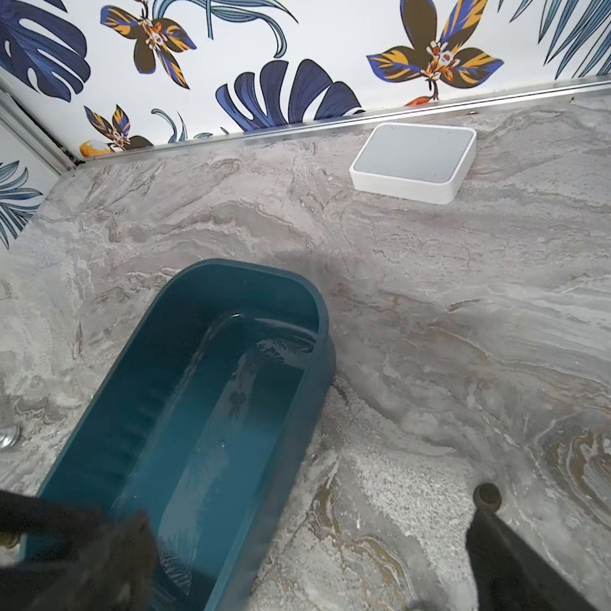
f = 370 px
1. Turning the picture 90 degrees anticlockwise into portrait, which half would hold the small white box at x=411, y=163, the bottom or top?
top
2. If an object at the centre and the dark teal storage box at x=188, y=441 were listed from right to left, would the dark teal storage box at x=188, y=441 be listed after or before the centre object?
after
